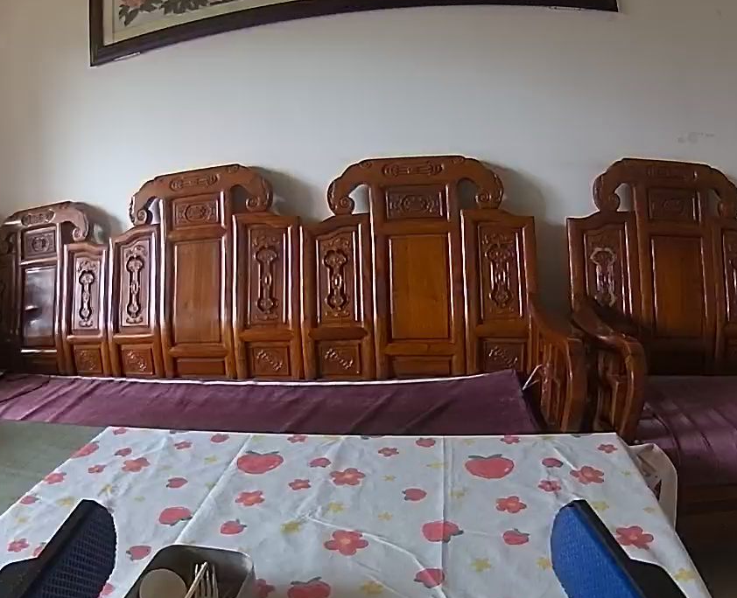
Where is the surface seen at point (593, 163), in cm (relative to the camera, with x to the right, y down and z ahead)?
(69.3, -42.9, 153.5)

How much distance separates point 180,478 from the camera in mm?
819

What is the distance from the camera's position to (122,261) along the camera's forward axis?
5.726 feet

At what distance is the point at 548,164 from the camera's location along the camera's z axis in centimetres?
156.0

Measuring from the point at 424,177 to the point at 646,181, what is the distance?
0.69 metres

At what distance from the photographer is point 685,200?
1456 mm

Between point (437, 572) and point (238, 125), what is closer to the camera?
point (437, 572)

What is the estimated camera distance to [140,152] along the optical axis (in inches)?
68.35

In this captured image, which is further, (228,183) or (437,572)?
(228,183)

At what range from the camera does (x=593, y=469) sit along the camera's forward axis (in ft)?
2.57

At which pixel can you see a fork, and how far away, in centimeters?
(207, 587), 51.9 centimeters

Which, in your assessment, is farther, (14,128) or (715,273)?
(14,128)

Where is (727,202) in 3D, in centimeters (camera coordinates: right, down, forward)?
(114.4, -33.8, 142.5)

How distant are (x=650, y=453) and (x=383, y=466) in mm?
539

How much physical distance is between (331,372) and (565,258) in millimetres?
801

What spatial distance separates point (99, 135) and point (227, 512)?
158.6 centimetres

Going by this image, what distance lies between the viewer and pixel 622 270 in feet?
4.90

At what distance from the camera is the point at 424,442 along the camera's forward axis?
919 mm
